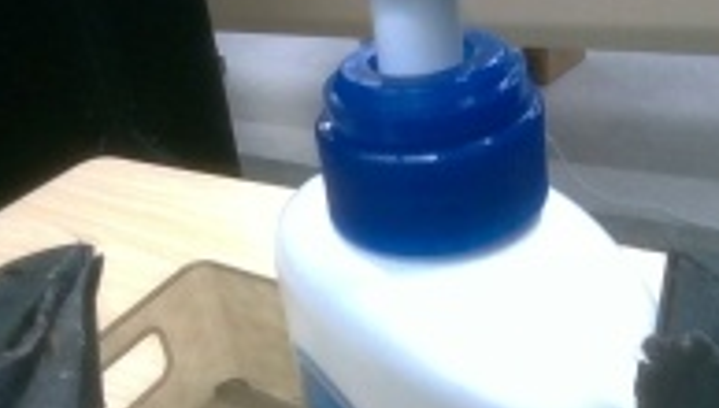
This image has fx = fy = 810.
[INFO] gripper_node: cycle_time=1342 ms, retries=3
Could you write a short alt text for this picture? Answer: A close-up of a white pump bottle with a blue collar, with a translucent brownish container on a wooden surface behind it.
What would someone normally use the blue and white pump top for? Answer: Dispensing liquid, such as soap or lotion
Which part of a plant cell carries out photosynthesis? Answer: The chloroplast
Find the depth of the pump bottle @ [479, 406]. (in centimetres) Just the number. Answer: 11.5
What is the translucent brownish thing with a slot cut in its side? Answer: A plastic bin with a handle
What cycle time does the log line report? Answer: The log line reports a cycle time of 1342 ms.
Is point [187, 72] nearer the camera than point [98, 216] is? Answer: nope
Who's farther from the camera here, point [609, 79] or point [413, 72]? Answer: point [609, 79]
